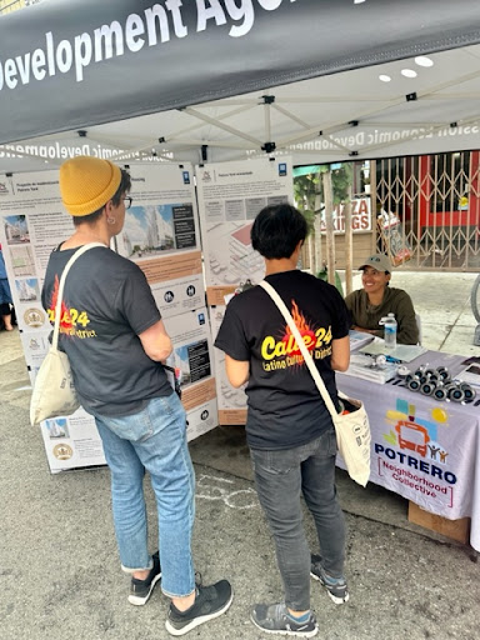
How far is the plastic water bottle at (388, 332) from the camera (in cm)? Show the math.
Opposite edges: (386, 316), (394, 348)
True size ≈ 20.3 cm
Size in pixels = √((394 - 386)² + (348 - 316)²) = 33 px
Focal length ≈ 450 px
Depth = focal length × true size / size in pixels = 450 × 20.3 / 33 = 276.8 cm
